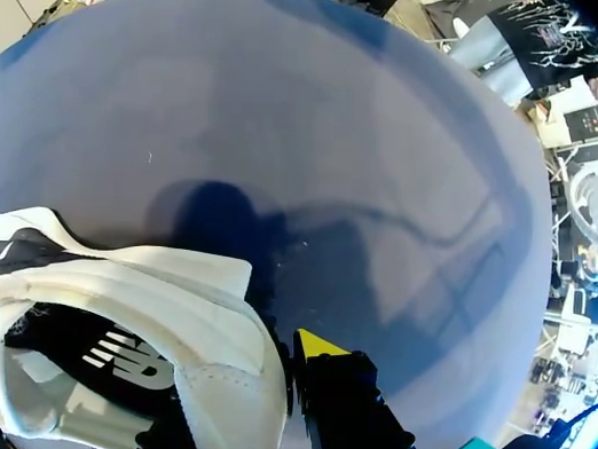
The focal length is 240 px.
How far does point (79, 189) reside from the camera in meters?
0.118

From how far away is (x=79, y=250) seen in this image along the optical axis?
0.112 m

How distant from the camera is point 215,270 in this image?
0.364ft

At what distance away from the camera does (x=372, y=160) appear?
18.0 centimetres

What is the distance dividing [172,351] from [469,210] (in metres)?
0.276

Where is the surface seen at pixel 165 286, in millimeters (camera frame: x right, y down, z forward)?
(-54, 25, 85)

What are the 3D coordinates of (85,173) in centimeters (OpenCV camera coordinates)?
(-15.0, -4.0, 11.9)

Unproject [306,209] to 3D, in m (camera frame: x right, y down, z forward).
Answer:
(0.005, -0.010, 0.162)

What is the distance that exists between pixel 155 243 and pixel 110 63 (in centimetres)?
16.9

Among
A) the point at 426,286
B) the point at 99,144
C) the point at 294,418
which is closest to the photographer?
the point at 99,144

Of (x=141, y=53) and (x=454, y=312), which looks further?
(x=454, y=312)

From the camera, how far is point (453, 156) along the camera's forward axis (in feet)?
0.693

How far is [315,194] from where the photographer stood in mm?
164

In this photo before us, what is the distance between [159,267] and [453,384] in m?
0.323

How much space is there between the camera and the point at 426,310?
0.187 meters

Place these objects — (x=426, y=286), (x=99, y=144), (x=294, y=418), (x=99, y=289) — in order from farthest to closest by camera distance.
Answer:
(x=426, y=286) > (x=294, y=418) > (x=99, y=144) > (x=99, y=289)

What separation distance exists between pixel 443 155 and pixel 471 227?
3.19 inches

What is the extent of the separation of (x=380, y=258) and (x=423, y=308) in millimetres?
69

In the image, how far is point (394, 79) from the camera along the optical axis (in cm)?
19.8

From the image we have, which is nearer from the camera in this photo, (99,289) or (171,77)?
(99,289)

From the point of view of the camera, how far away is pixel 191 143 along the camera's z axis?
14.3cm

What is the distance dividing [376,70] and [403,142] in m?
0.078

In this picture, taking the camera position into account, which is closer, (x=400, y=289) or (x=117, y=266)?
(x=117, y=266)
